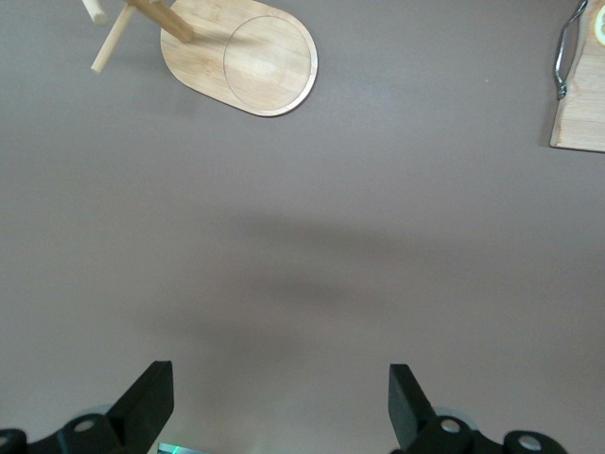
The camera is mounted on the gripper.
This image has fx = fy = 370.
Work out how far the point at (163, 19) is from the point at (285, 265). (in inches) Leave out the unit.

13.8

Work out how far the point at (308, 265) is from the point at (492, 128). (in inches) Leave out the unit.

12.6

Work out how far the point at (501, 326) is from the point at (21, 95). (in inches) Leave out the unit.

31.3

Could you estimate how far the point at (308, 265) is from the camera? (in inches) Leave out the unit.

21.8

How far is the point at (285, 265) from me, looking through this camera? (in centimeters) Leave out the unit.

55.8

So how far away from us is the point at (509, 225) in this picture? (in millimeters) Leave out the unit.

517

